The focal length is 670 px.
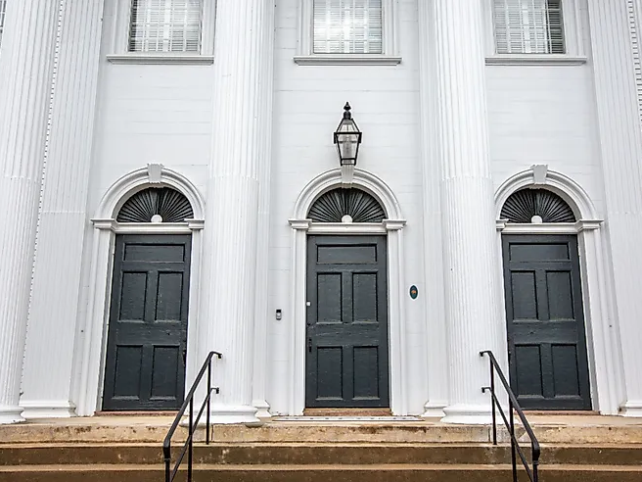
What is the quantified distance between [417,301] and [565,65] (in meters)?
4.42

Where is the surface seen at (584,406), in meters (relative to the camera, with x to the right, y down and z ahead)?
(3.77, 2.36, 9.41)

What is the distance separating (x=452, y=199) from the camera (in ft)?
26.9

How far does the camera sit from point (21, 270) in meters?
7.95

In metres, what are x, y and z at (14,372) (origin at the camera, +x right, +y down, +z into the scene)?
(-3.51, 1.51, 7.78)

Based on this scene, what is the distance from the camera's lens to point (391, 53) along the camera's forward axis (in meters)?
10.4

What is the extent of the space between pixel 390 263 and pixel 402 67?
3095mm

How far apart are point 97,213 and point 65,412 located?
285cm

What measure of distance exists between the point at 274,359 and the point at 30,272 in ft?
11.1

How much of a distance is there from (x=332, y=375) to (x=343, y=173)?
2.97m

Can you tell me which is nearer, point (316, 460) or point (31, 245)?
point (316, 460)

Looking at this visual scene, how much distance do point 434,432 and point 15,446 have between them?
424cm

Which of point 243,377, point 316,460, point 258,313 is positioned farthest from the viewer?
point 258,313

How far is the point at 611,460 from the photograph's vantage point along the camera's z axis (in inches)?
251

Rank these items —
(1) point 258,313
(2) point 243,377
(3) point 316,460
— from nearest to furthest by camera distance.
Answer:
(3) point 316,460
(2) point 243,377
(1) point 258,313

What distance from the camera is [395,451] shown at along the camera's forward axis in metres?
6.55

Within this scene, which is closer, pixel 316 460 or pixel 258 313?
pixel 316 460

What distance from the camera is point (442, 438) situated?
692 cm

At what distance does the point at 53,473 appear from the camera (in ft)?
20.6

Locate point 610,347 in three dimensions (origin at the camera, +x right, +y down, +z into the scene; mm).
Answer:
(4133, 1518, 9391)

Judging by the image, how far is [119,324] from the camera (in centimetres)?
978

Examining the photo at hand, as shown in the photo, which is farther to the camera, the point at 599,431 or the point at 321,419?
the point at 321,419

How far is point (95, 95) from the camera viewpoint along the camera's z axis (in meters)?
10.3
